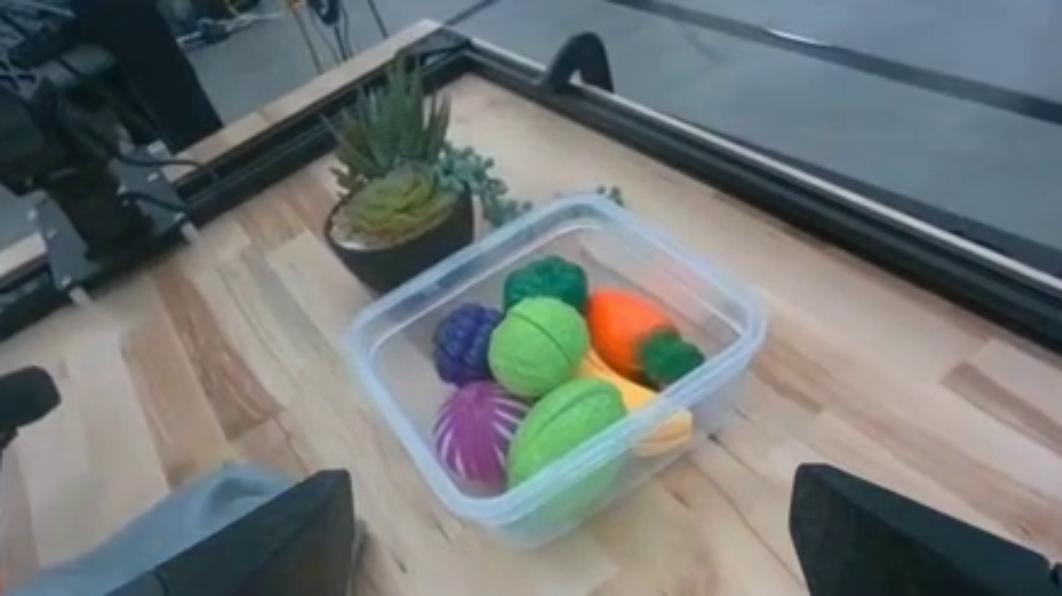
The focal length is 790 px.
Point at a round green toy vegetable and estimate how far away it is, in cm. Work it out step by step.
Position in the image: (554, 279)
Edge pixels: (505, 282), (585, 285)
Size in pixels = √((585 − 505)² + (285 − 282)²) = 80 px
True size ≈ 4.5 cm
Distance from the camera = focal length × true size / size in pixels = 790 × 4.5 / 80 = 44.4 cm
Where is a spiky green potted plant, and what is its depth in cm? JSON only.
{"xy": [403, 221], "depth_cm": 48.9}
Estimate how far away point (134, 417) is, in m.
0.542
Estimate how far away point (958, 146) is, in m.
1.854
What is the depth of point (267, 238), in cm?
66.1
